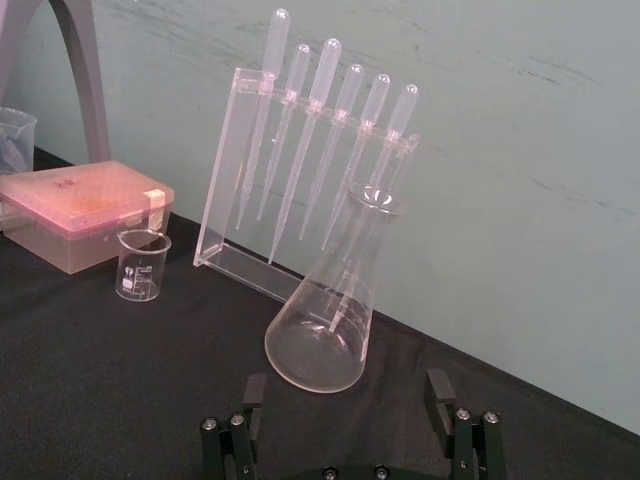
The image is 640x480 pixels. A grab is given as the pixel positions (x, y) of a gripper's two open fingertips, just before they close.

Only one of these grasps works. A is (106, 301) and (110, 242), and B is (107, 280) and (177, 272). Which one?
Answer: B

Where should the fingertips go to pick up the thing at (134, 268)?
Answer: [[100, 266], [178, 272]]

